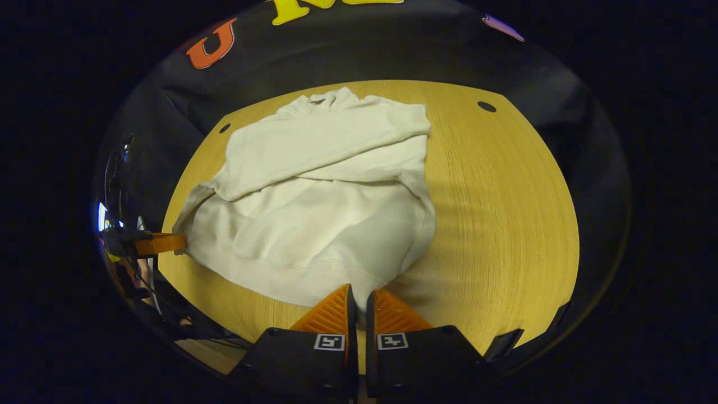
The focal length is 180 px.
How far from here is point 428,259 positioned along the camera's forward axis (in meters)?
0.199

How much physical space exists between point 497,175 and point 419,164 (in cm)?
14.0

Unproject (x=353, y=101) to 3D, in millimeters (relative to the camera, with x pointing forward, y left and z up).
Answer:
(359, 17, 283)

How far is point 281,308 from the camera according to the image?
0.645 feet

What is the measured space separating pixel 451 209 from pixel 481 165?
11.5 centimetres

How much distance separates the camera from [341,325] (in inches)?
3.22

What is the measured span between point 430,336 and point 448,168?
25.7 centimetres

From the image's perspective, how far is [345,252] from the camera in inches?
7.26

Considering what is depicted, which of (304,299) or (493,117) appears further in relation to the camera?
(493,117)

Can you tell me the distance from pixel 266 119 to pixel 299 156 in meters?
0.246

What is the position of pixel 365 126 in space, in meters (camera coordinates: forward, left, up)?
(0.305, -0.010, 0.169)

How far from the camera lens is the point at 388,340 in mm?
62

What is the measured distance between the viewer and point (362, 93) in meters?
0.397

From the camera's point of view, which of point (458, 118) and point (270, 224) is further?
point (458, 118)

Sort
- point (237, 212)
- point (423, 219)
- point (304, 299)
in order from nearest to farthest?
point (304, 299) → point (423, 219) → point (237, 212)

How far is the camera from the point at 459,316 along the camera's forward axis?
0.157m

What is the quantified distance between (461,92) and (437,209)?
43.8 centimetres

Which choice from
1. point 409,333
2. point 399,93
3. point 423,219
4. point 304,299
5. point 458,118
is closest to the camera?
point 409,333

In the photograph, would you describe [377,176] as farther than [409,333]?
Yes

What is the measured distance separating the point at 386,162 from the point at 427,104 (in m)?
0.242

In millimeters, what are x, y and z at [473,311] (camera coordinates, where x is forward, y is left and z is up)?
(155, -142, -148)

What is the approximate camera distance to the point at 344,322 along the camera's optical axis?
0.281ft

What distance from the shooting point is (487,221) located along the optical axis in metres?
0.204
